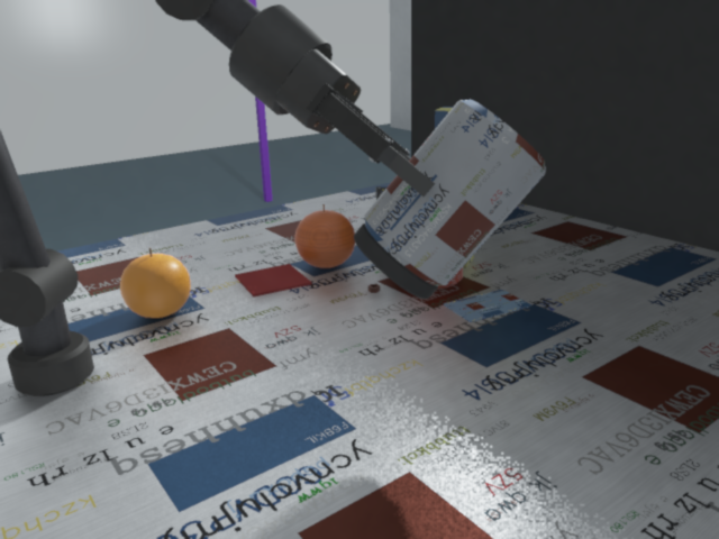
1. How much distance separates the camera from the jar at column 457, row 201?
448mm
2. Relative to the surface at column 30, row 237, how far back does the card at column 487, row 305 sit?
179mm
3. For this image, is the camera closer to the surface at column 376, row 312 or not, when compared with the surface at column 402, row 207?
no
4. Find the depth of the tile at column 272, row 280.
782mm
